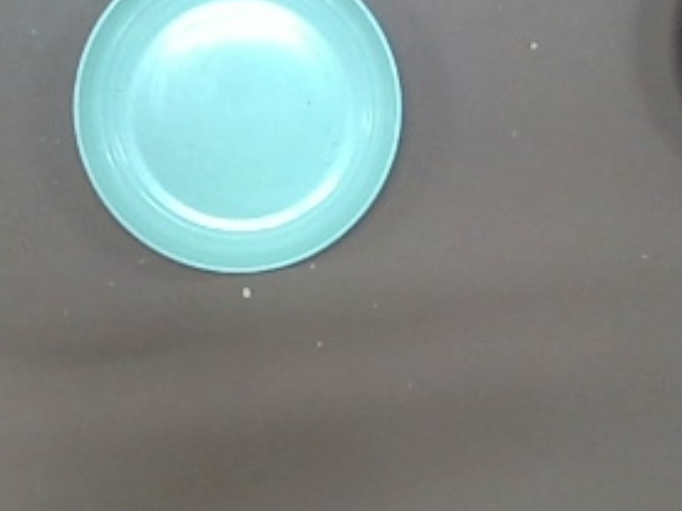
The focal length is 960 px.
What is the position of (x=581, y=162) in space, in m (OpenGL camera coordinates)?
(0.154, 0.061, -0.628)

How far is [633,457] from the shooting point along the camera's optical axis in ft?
2.193

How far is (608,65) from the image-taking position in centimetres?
61.8

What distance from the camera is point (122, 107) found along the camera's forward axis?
58.5 cm

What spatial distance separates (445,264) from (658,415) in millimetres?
180

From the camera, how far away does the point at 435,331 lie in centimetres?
64.1

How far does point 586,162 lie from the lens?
0.628 m

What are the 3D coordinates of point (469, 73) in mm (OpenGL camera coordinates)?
(81, 116, -612)

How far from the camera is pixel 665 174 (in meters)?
0.634

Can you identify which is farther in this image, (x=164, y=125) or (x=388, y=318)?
(x=388, y=318)

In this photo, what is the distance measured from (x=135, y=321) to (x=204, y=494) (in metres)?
0.127

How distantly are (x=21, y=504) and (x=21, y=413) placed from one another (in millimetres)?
64

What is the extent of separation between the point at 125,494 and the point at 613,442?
0.330 m

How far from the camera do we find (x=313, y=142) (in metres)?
0.602

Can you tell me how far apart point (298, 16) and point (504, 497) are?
348 mm

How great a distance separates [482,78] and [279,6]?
137 mm

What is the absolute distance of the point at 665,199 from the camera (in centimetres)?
63.7

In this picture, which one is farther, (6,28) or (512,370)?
(512,370)

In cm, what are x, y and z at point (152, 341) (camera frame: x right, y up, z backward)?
(-12.4, -5.5, -62.7)

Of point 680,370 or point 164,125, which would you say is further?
point 680,370

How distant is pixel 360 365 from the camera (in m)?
0.641
